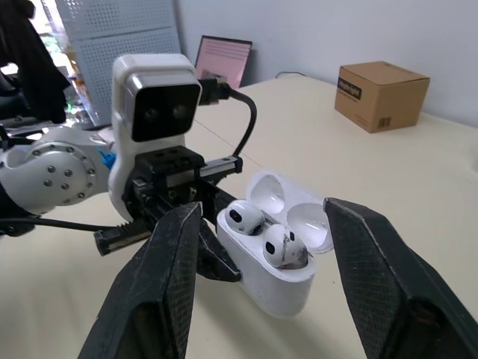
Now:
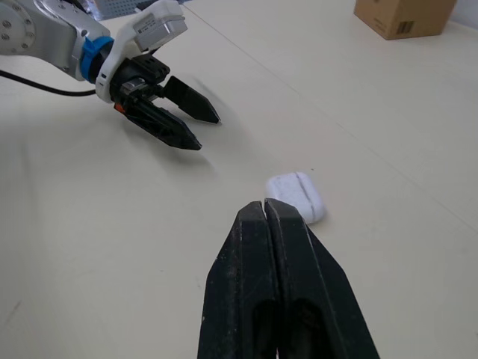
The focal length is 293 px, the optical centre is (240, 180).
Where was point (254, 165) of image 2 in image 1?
hidden
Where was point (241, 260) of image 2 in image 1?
on the gripper
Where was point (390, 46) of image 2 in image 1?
[373, 137]
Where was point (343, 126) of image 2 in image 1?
hidden
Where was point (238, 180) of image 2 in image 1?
hidden
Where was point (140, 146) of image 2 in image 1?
hidden
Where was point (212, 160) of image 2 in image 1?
hidden
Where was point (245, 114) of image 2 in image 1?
hidden
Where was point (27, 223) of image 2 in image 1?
out of view
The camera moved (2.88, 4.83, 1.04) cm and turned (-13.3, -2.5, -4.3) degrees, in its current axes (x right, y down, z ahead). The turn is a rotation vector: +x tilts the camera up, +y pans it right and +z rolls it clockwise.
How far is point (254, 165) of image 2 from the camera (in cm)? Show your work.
Match in image 1: hidden, so can't triangulate
Depth ≈ 30.0 cm
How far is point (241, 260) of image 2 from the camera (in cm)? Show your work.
Match in image 1: it moves with the camera, so can't triangulate
Depth ≈ 6.4 cm
